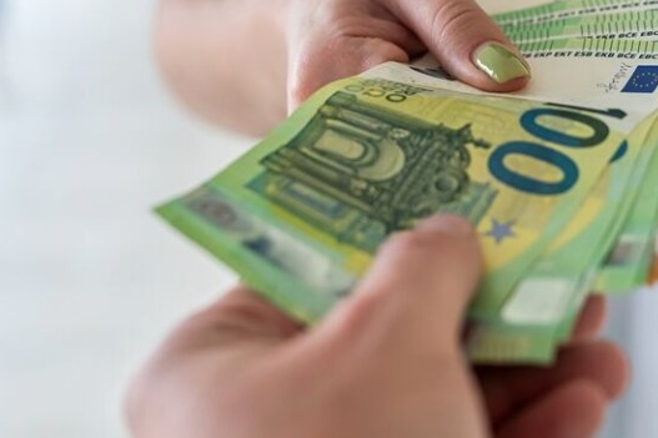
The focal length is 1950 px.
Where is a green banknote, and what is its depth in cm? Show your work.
Position in the image: (393, 185)
Edges: (161, 215), (622, 140)
Apparent size = sqrt((622 - 161)^2 + (215 - 140)^2) = 467 px
Physical size ≈ 11.5 cm
Distance = focal length * physical size / apparent size = 1950 * 11.5 / 467 = 48.0 cm
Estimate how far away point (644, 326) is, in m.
0.680
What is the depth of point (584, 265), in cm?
44.9
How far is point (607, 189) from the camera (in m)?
0.475
